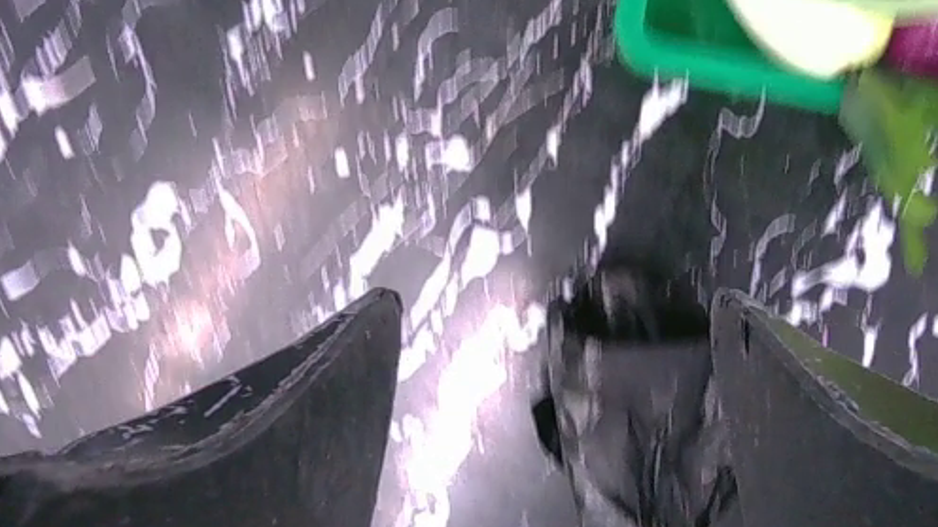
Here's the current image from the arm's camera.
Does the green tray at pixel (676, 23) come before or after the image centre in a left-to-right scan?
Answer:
After
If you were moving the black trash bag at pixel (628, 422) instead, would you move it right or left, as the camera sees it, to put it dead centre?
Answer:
Left
